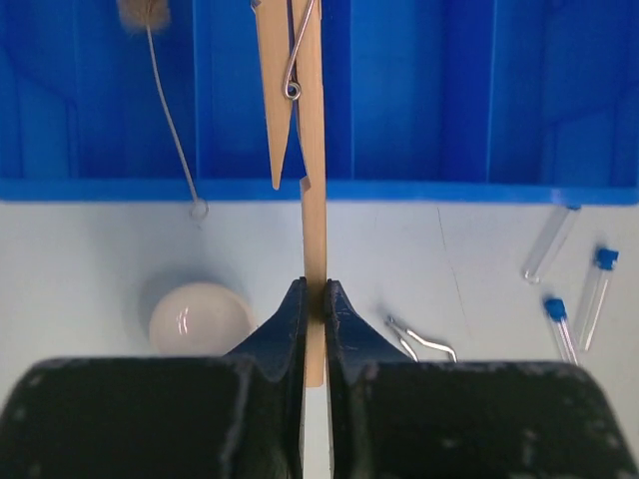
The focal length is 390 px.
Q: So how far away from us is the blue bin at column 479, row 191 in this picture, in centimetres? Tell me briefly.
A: 20.5 centimetres.
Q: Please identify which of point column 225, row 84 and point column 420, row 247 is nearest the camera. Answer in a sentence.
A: Point column 225, row 84 is closest.
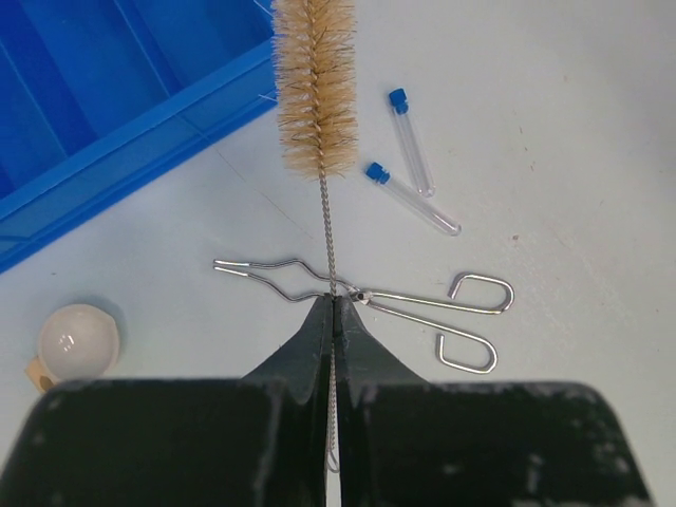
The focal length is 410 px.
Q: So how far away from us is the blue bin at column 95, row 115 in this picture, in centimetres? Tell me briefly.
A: 33.9 centimetres.
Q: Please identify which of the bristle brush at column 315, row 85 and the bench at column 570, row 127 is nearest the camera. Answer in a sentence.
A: The bristle brush is closest.
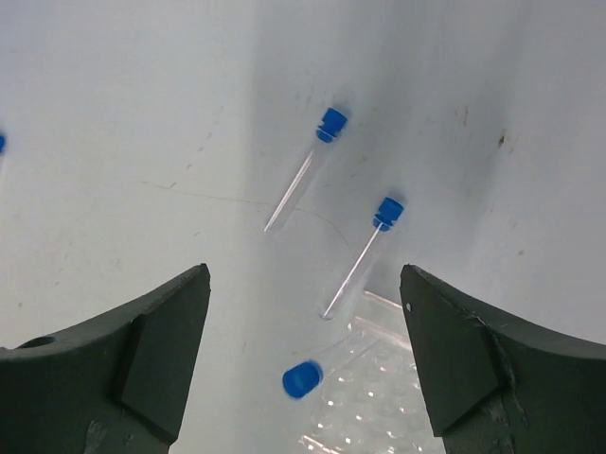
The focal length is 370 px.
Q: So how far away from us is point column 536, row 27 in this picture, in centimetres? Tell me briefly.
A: 17.2 centimetres.
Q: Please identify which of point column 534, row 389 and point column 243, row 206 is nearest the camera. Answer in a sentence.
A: Point column 534, row 389 is closest.
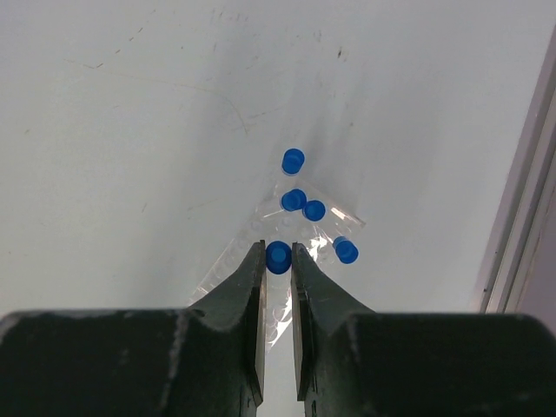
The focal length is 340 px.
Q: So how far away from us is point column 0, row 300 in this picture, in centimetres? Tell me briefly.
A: 29.3 centimetres.
